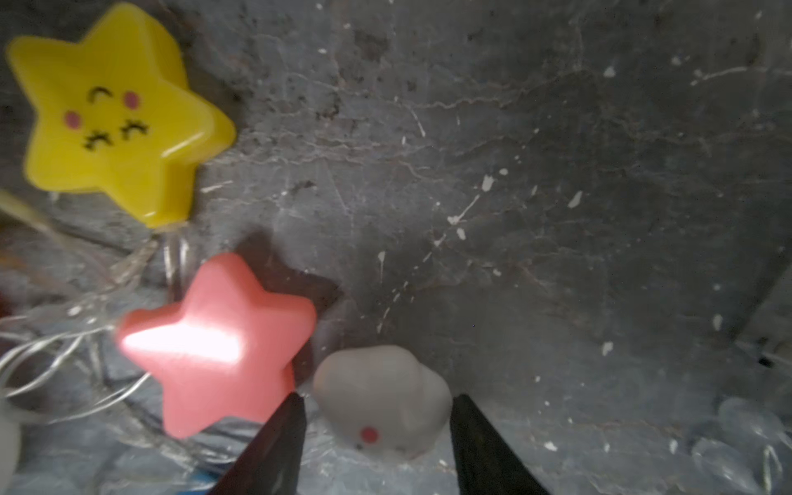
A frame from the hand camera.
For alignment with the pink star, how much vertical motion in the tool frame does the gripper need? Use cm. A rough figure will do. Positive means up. 2
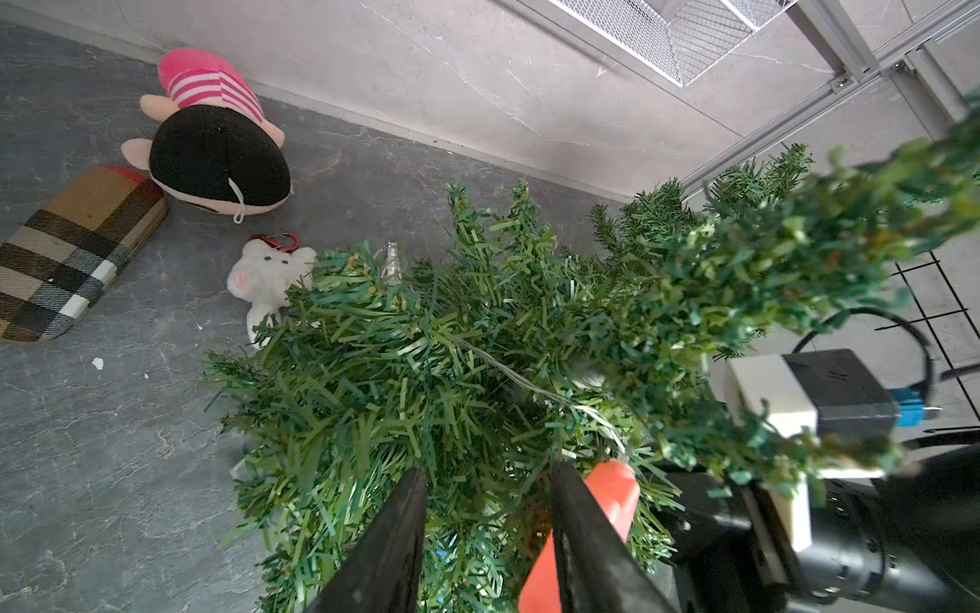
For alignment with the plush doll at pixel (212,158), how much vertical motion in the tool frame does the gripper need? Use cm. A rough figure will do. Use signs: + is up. 5
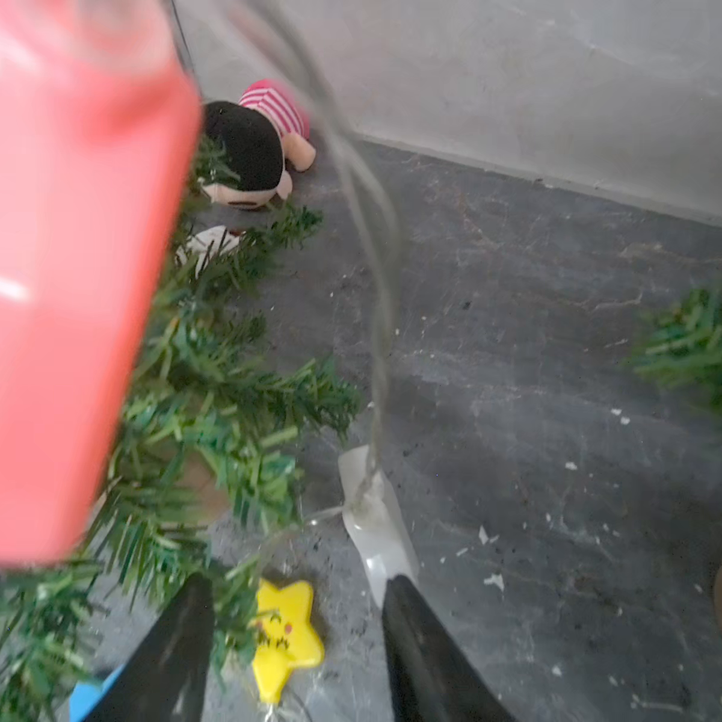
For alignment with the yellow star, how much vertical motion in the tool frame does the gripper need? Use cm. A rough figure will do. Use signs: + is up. -16
